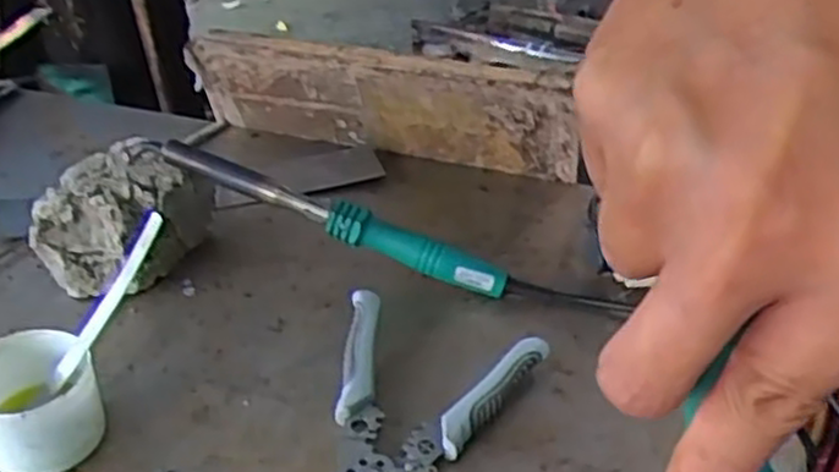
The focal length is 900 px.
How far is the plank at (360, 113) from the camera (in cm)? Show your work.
Endpoints: (201, 75), (576, 126)
Real span ≈ 30.9 cm
Apparent span = √((576 - 201)² + (126 - 75)²) = 378 px
Depth = focal length · real span / apparent span = 900 · 30.9 / 378 = 73.6 cm
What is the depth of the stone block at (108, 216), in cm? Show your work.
Endpoints: (66, 293), (195, 172)
Real span ≈ 12.1 cm
Apparent span = √((195 - 66)² + (293 - 172)²) = 177 px
Depth = focal length · real span / apparent span = 900 · 12.1 / 177 = 61.5 cm
